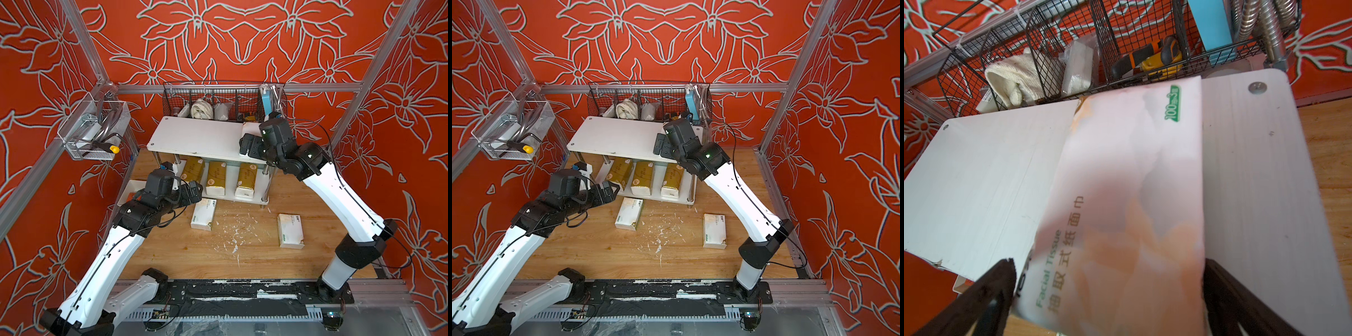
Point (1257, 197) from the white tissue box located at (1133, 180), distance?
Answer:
86 millimeters.
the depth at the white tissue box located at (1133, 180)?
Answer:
97 millimeters.
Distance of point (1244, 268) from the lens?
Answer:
115 millimeters.
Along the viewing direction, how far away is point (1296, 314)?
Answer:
102 millimeters.
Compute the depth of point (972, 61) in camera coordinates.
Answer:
404 millimeters.
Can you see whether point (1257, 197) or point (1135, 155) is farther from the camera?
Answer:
Point (1257, 197).
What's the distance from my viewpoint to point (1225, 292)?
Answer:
82 millimeters.
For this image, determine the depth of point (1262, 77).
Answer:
164 millimeters.
